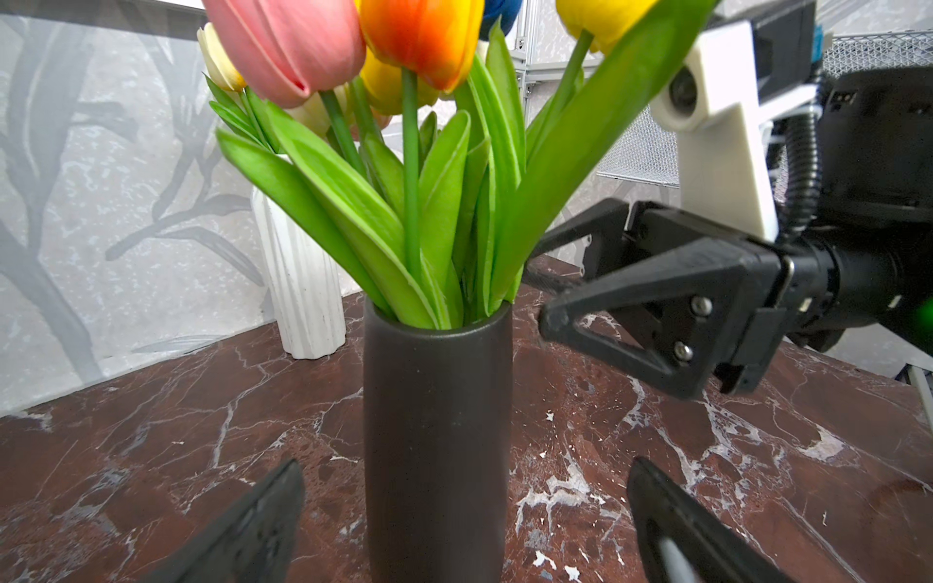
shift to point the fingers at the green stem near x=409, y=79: left 1.4 centimeters, up 9.6 centimeters
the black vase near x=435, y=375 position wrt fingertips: left 1.0 centimeters, up 0.1 centimeters, forward 4.2 centimeters
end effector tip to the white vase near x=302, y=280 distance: 36.0 centimeters
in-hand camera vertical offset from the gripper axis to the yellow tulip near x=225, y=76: up 11.7 centimeters
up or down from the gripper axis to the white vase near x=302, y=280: down
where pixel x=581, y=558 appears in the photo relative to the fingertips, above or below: below
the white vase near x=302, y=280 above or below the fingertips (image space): above
